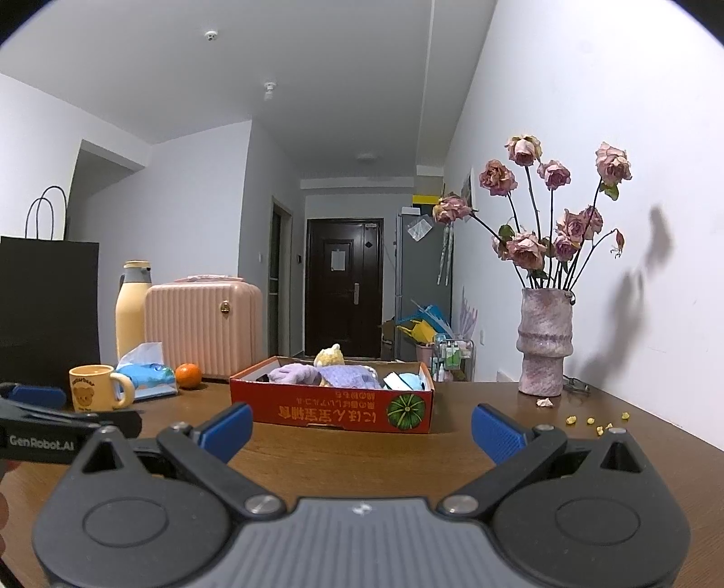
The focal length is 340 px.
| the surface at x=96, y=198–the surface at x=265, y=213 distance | 2.36 m |
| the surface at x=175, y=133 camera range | 2.78 m |
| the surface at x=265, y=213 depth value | 3.47 m |
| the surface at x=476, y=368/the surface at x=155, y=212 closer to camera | the surface at x=476, y=368 |
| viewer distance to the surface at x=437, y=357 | 2.35 m |
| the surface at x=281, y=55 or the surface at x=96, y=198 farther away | the surface at x=96, y=198 |
